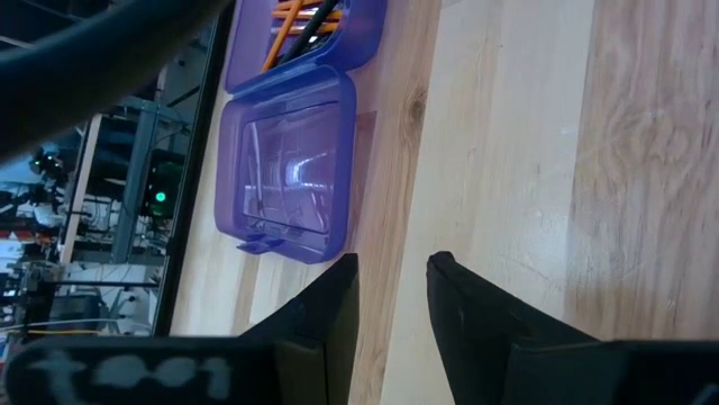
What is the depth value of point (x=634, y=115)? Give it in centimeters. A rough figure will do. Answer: 14 centimeters
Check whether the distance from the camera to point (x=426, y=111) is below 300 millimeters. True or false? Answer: True
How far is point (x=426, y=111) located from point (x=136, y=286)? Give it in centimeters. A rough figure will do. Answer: 347 centimeters
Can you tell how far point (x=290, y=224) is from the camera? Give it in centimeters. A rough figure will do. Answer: 31 centimeters
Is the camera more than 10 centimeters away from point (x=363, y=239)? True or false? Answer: True
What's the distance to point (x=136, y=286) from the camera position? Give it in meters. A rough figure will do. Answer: 3.02 meters
